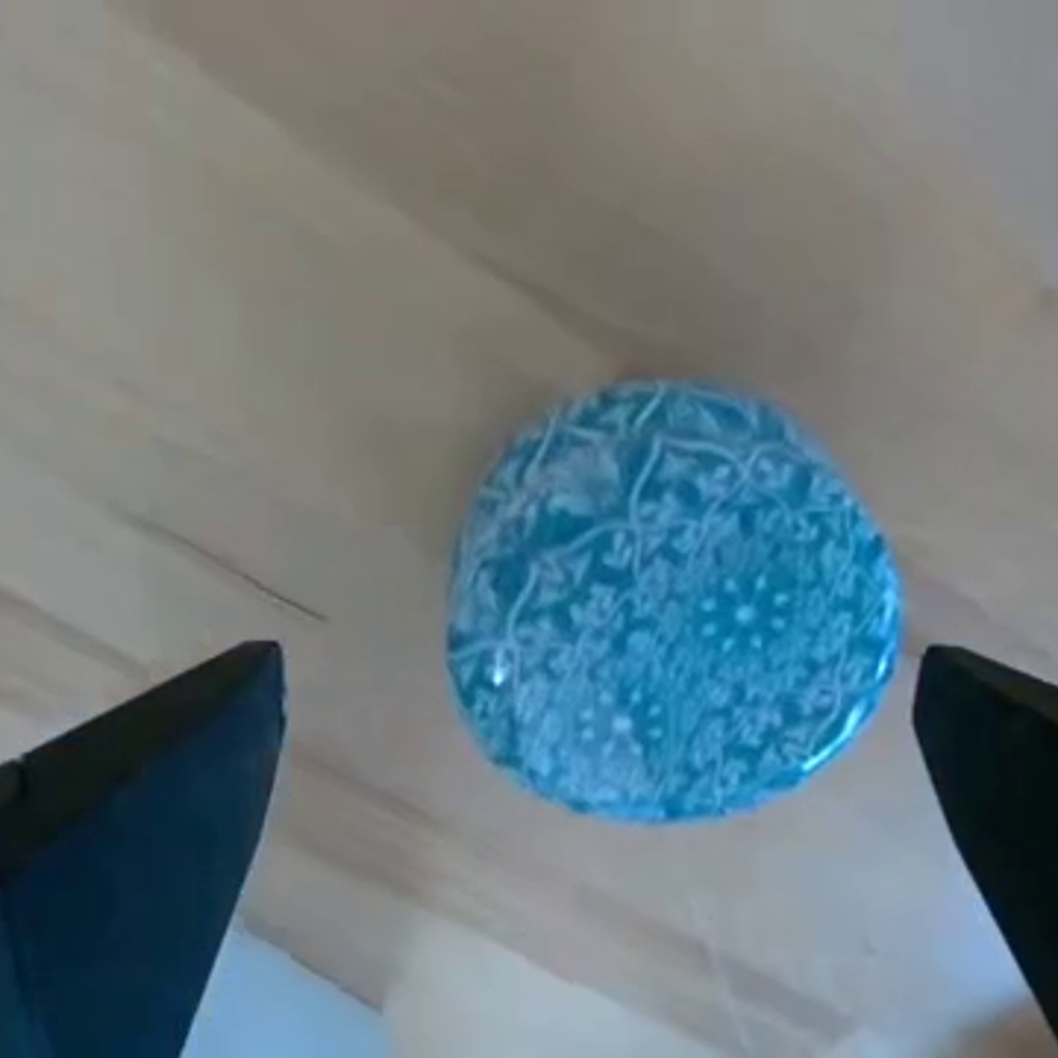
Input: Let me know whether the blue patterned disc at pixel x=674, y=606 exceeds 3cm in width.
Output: Yes
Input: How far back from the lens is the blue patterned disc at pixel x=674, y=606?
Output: 11.9cm
